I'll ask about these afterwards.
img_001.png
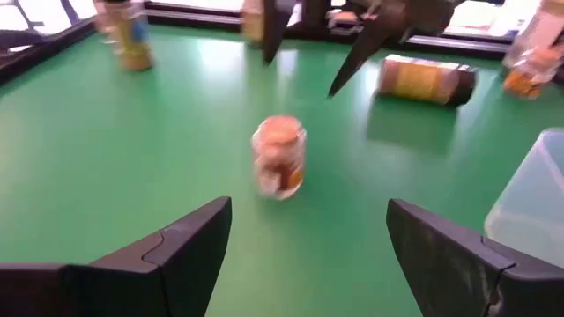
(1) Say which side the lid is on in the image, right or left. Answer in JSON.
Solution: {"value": "right"}
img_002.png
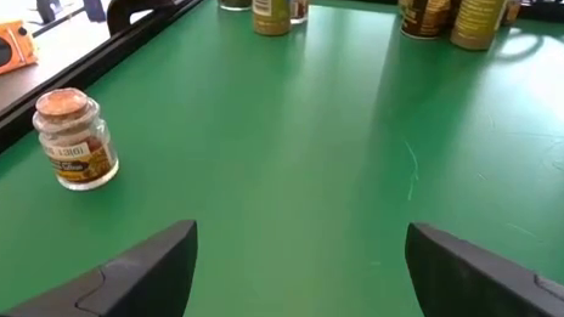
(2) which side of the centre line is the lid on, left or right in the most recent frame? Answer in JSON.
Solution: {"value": "left"}
